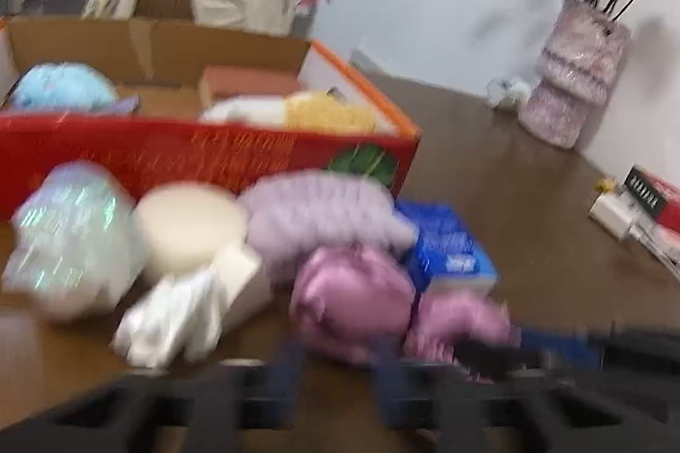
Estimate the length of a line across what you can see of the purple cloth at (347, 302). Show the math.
Real size ≈ 5.0 cm
Endpoints: (294, 289), (410, 318)
Size in the image = √((410 - 294)² + (318 - 289)²) = 120 px
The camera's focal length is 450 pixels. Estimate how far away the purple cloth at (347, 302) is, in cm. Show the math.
Distance from the camera = focal length × real size / size in the image = 450 × 5.0 / 120 = 18.8 cm
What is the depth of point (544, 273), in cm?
33.8
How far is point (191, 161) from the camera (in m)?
0.234
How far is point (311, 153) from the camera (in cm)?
26.0
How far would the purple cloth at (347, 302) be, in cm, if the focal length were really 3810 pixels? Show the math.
Distance from the camera = focal length × real size / size in the image = 3810 × 5.0 / 120 = 158.8 cm
